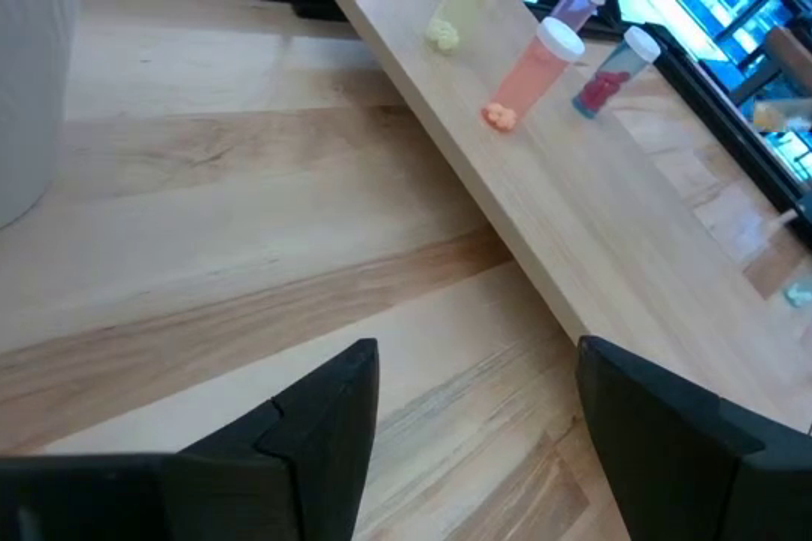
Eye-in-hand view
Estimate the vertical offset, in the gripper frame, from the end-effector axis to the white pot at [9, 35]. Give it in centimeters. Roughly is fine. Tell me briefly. Move 7 centimeters up.
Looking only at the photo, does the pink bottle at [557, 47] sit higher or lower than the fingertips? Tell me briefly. The pink bottle at [557, 47] is higher in the photo.
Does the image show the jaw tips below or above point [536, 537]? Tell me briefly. In the image, the jaw tips are above point [536, 537].
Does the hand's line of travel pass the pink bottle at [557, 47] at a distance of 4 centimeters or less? no
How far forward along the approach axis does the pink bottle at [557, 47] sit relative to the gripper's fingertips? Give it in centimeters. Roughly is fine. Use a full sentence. The approach depth from the fingertips to the pink bottle at [557, 47] is about 18 centimeters.
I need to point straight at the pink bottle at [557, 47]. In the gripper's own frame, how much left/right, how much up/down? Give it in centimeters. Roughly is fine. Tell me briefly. Move 5 centimeters right and 8 centimeters up.
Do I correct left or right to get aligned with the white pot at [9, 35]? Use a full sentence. For alignment with the white pot at [9, 35], the direction of travel is left.
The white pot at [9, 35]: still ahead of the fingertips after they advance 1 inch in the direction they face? yes
